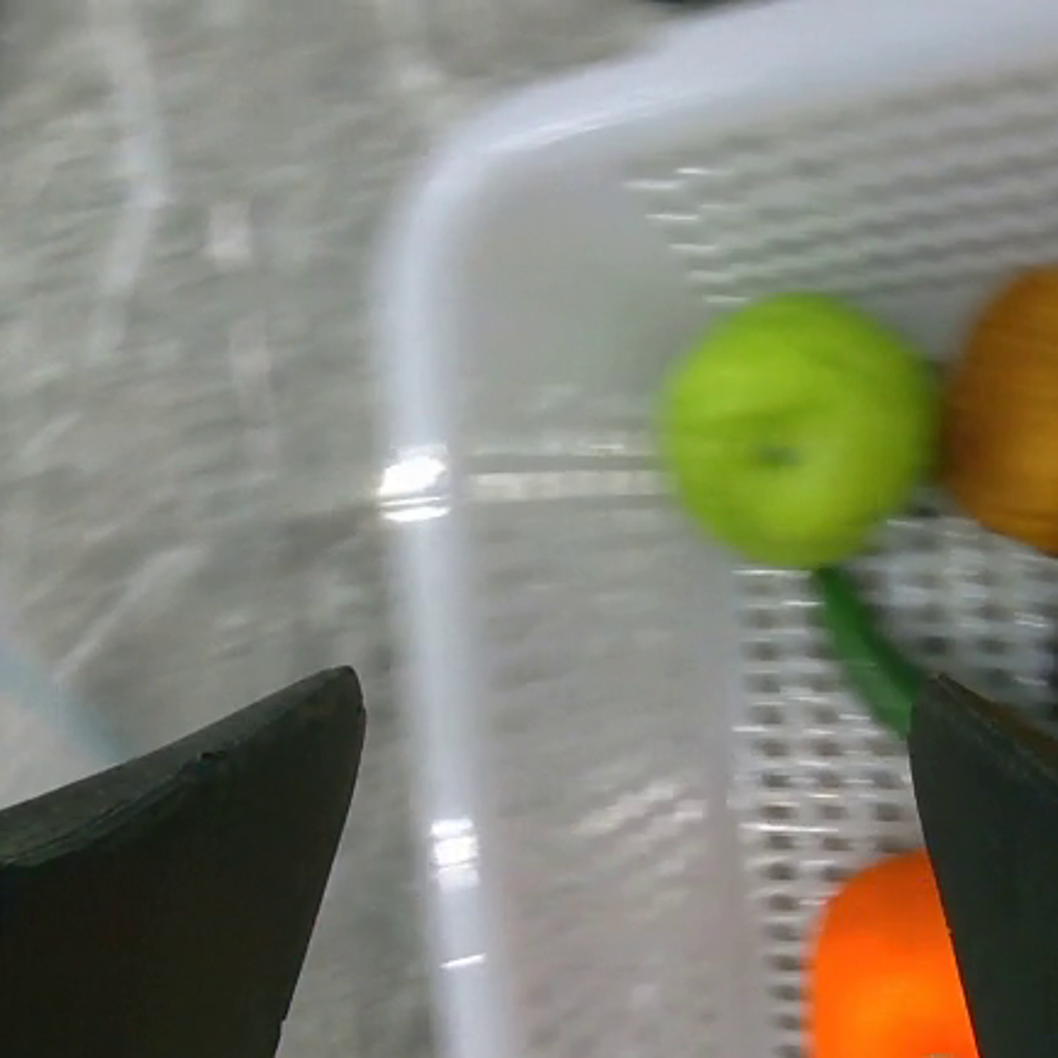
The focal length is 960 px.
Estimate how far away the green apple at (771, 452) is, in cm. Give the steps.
Physical size ~ 5.9 cm
Endpoints: (705, 525), (886, 329)
Size in pixels = sqrt((886 - 705)**2 + (525 - 329)**2) = 267 px
Distance from the camera = focal length * physical size / size in pixels = 960 * 5.9 / 267 = 21.2 cm
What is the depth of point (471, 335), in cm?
19.8
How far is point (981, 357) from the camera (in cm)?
21.8
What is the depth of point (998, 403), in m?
0.215
